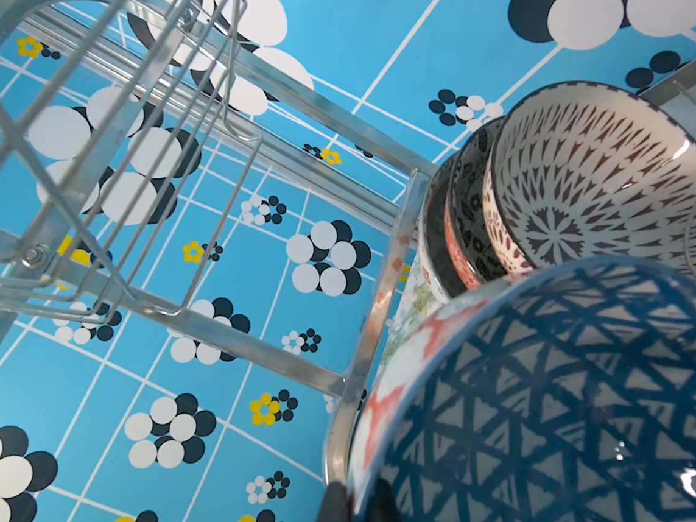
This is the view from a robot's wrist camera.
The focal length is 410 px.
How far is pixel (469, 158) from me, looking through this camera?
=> 8.6 inches
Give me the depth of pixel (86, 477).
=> 21.5 inches
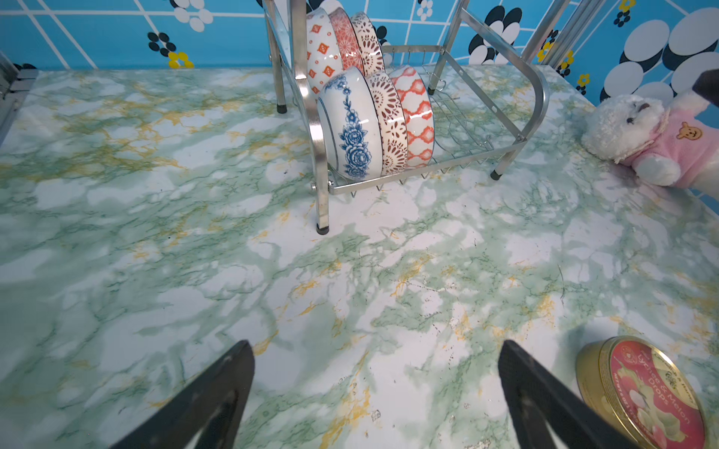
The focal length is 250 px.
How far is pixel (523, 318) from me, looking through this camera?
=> 12.3 inches
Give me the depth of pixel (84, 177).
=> 12.2 inches
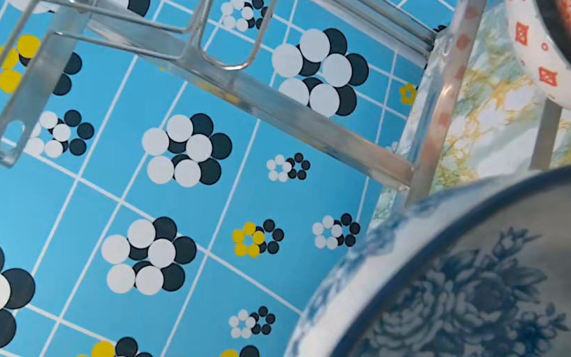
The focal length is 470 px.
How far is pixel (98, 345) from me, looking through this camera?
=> 23.8 inches
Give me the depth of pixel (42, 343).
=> 23.1 inches
